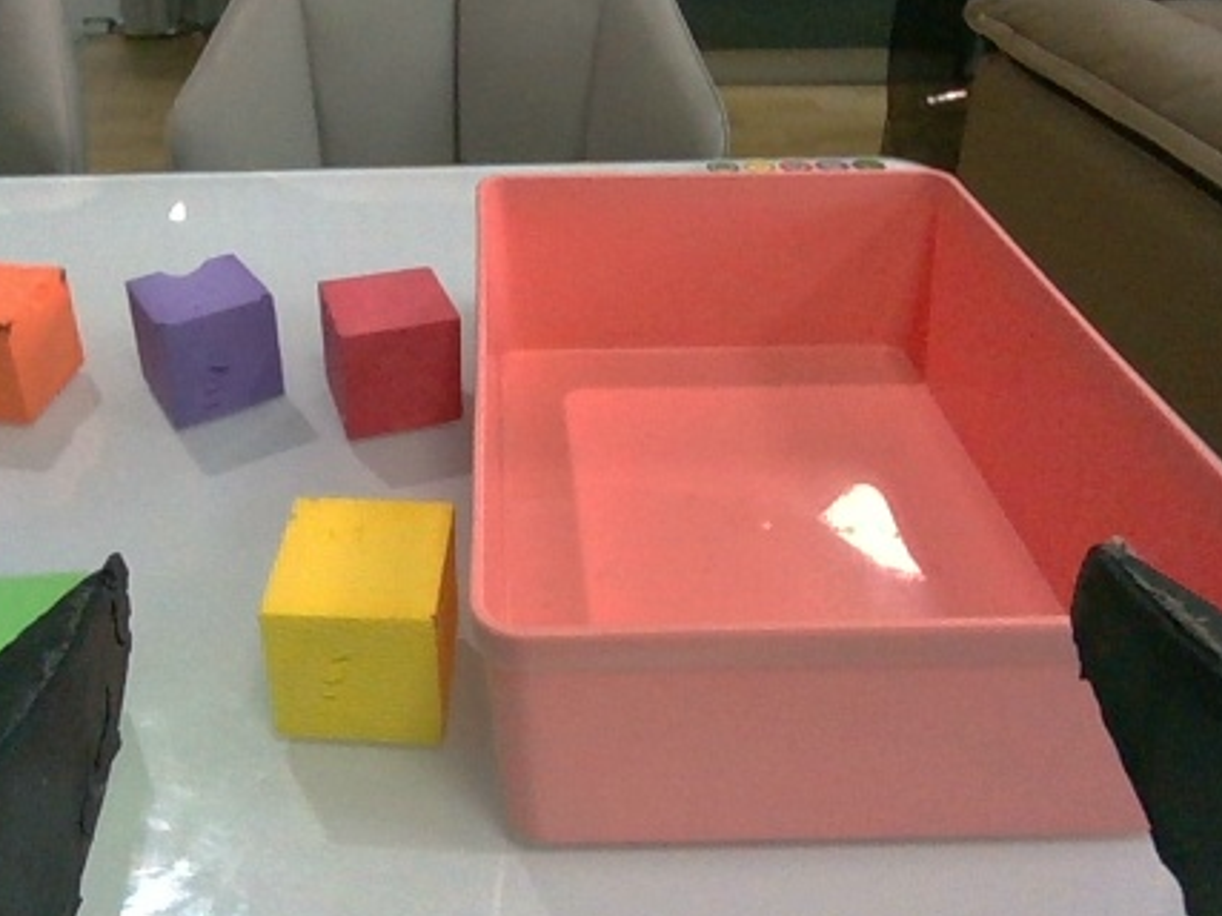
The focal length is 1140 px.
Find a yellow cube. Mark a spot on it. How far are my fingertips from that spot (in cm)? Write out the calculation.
Where the fingertips would meet: pixel (552, 585), depth ≈ 10.0 cm
Yellow cube: pixel (364, 622), depth ≈ 37.4 cm
Forward = object depth - fingertip depth = 37.4 - 10.0 = 27.4 cm
Right of the fingertips ≈ -4.0 cm
Down from the fingertips ≈ 7.4 cm
Distance = √(forward² + right² + down²) = √(27.4² + (-4.0)² + 7.4²) = 28.7 cm
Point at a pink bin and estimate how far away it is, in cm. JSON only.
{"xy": [805, 699], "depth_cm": 32.6}
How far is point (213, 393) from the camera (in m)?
0.58
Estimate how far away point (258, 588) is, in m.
0.48
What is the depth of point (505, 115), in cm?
107.9
